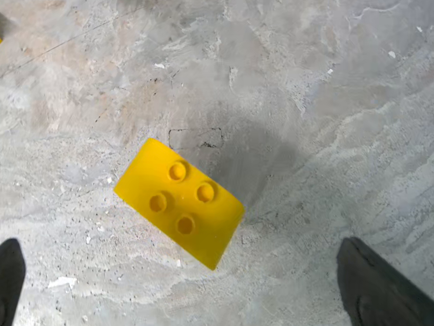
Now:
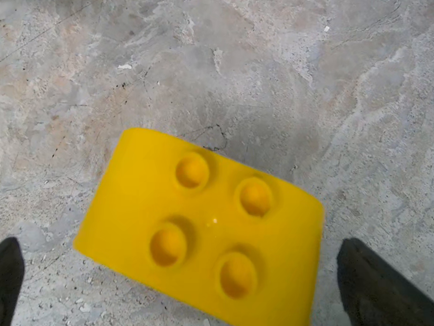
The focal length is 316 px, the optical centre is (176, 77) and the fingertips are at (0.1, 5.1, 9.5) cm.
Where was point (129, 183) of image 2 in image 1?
[141, 173]
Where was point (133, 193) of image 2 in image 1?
[145, 174]
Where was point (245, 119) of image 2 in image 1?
[242, 129]
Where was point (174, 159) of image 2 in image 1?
[169, 163]
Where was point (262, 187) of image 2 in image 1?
[210, 189]
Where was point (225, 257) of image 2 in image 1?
[183, 215]
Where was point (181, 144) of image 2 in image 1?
[175, 155]
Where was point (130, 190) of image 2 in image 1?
[141, 176]
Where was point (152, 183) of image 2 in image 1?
[156, 172]
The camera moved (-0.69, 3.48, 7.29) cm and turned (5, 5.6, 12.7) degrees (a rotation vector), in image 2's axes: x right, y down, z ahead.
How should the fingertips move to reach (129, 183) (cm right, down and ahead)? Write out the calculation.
Same point in image 1: (141, 173)
Lens distortion: small, but non-square pixels can throw off triangulation
Estimated depth ≈ 7.8 cm
Right of the camera = (x - centre x) × depth / focal length = (129 - 176) × 7.8 / 316 = -1.2 cm
Down from the camera = (y - centre y) × depth / focal length = (183 - 77) × 7.8 / 316 = 2.6 cm
From the fingertips = (right, down, depth) - fingertips = (-1.2, 2.6, 7.8) - (0.1, 5.1, 9.5) = (-1.3, -2.5, -1.7) cm
Between the fingers? no
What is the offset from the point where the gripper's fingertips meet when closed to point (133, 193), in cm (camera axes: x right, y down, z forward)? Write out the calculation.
Same point in image 1: (145, 174)
Lens distortion: small, but non-square pixels can throw off triangulation
Estimated depth ≈ 7.7 cm
Right of the camera ≈ -1.1 cm
Down from the camera ≈ 2.6 cm
From the fingertips = (right, down, depth) - fingertips = (-1.1, 2.6, 7.7) - (0.1, 5.1, 9.5) = (-1.2, -2.5, -1.8) cm
Between the fingers? no
